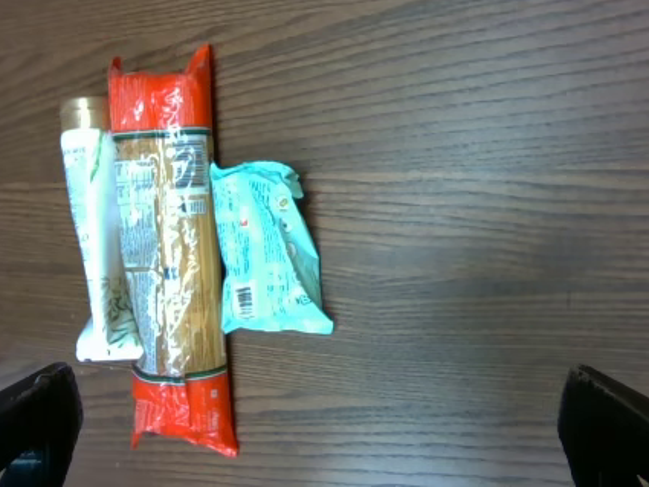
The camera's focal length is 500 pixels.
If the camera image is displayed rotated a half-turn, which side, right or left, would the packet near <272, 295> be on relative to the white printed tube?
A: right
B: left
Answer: B: left
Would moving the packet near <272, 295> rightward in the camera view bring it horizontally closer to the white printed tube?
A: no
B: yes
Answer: A: no
